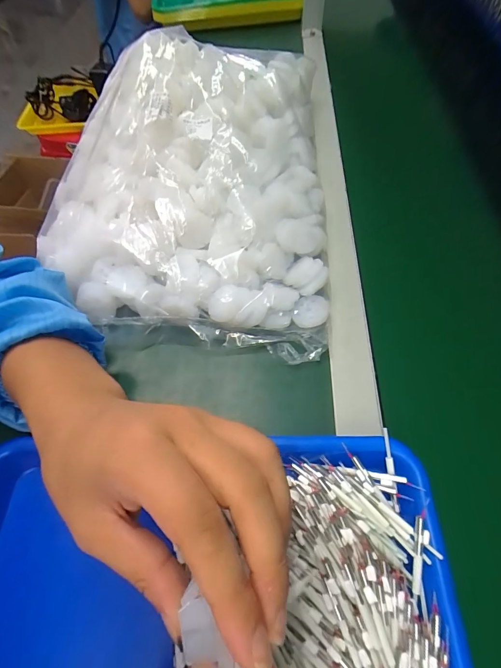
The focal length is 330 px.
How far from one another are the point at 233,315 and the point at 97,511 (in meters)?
0.196

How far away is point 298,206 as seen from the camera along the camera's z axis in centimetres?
36.9

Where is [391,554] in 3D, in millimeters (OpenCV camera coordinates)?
(91, 143, 215)

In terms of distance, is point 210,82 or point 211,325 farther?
point 210,82

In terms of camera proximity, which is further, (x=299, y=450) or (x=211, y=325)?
(x=211, y=325)

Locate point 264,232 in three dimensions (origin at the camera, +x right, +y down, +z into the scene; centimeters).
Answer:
(1.4, -10.1, 33.1)

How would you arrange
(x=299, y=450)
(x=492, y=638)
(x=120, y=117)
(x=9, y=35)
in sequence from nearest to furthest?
(x=299, y=450) → (x=120, y=117) → (x=492, y=638) → (x=9, y=35)

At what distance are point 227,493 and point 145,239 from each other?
0.823 ft

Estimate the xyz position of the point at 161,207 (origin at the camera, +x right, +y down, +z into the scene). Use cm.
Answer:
(-8.5, -12.1, 31.6)

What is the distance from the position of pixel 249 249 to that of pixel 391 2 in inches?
58.35

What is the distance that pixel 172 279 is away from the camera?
30.7 cm

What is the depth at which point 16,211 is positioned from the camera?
0.732 meters

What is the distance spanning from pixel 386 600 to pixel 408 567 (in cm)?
2.8

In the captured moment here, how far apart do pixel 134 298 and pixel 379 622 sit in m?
0.303

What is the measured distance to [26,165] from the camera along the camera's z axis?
86.6 cm

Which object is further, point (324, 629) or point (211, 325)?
point (211, 325)

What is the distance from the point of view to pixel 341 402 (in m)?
0.312

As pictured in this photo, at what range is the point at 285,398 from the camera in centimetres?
31.8

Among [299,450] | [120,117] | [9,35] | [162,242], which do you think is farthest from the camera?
[9,35]

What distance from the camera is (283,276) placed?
34.4 cm

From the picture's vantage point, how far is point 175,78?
0.378 m

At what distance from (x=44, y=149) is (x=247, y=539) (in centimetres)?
106.1

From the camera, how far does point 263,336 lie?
1.037 feet
